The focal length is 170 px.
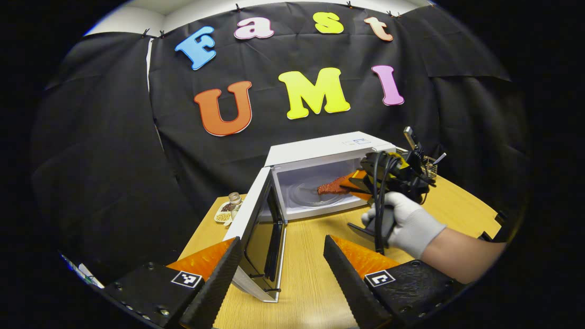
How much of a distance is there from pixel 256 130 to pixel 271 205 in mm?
487

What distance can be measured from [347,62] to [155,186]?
1.222 meters

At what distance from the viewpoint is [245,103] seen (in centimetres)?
75.0

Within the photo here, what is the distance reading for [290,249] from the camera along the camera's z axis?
416 millimetres

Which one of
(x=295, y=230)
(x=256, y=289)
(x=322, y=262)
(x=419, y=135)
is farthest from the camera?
(x=419, y=135)

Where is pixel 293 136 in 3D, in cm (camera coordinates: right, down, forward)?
(0.6, -15.6, 82.7)

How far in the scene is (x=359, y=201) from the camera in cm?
52.7

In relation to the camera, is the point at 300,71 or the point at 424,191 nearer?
the point at 424,191

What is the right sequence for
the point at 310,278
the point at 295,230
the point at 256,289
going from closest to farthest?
the point at 256,289 < the point at 310,278 < the point at 295,230

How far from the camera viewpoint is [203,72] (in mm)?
666

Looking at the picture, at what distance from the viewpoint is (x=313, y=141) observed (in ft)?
2.103

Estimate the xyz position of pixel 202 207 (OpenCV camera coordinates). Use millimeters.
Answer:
(-508, 278, 833)

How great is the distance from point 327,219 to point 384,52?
3.542ft

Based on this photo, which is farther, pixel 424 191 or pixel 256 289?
pixel 424 191

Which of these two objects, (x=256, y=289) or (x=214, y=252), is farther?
(x=256, y=289)

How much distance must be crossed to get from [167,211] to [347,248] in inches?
34.76

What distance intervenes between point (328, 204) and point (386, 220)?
1.066 feet

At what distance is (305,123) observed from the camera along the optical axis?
2.686 feet

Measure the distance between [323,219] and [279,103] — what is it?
2.041 ft

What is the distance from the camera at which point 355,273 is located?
0.079 m

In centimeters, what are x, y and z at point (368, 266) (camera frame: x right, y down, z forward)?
(5.2, 7.7, 8.5)

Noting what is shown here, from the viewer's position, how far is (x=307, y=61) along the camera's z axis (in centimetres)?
72.2

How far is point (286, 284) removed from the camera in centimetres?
29.8
